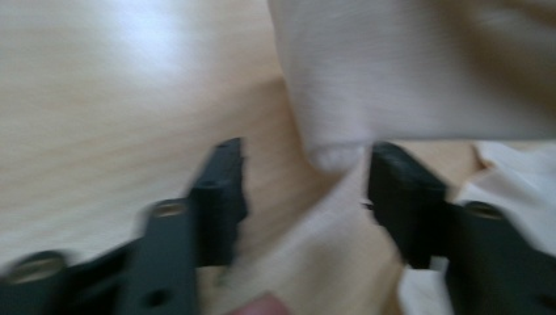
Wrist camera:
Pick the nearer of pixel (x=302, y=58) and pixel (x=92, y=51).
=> Pixel (x=302, y=58).
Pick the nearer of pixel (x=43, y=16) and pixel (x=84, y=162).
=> Pixel (x=84, y=162).
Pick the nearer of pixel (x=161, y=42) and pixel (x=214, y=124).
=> Pixel (x=214, y=124).
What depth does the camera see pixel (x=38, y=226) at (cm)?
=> 9.3cm.
